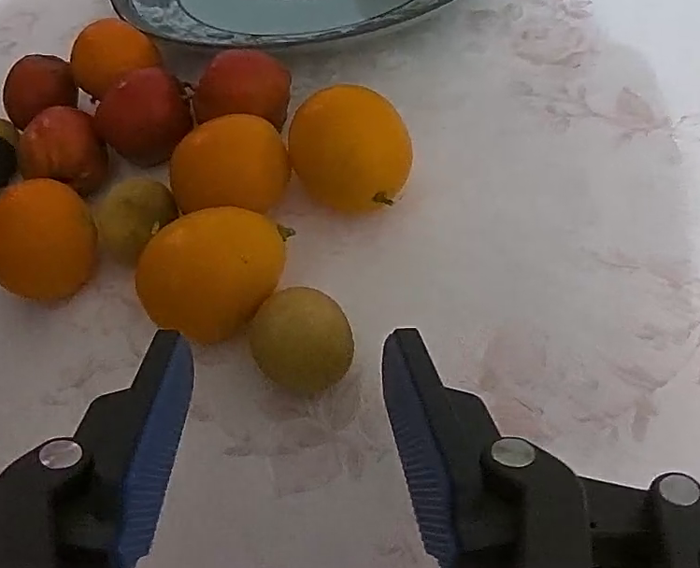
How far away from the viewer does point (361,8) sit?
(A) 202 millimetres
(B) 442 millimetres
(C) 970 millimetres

A

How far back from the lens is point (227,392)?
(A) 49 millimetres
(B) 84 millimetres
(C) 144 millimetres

C

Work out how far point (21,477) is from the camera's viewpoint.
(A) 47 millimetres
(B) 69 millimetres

B

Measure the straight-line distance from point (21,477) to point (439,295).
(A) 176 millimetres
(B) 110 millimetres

B

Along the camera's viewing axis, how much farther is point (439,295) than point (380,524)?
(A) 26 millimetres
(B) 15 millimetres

A

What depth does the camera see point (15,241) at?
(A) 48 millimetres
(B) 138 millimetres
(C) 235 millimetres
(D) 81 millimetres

B

